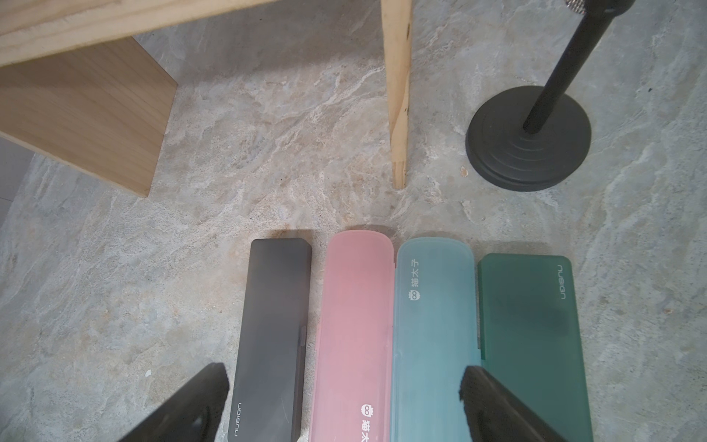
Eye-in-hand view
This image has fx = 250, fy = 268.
(1) Should a person facing the camera turn right to look at the green case at pixel [531, 341]?
(a) yes (b) no
Solution: b
(2) If this photo were mirrored side-to-side, on which side of centre would the black round-foot stand at pixel [521, 161] be: left or right?
(a) left (b) right
Solution: a
